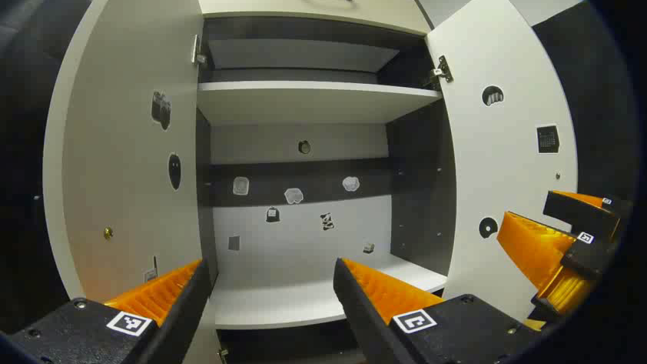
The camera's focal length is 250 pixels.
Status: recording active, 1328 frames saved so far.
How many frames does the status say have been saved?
1328 frames
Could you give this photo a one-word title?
Cupboard
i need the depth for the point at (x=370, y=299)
10.5 centimeters
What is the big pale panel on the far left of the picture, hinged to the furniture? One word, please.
Door
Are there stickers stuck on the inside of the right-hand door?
Yes, there are a few dark stickers on it.
